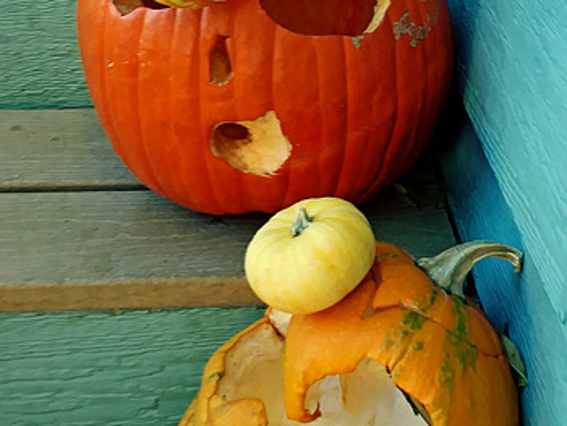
Query: Please report the distance between the lens and the rotting collapsed pumpkin at <279, 44>. Round it. Write numbers in words.
Result: Forty inches
Query: dist the rotting collapsed pumpkin at <279, 44> to the green pumpkin stem at <465, 261>? Round it. Write numbers in words.
Result: Nine inches
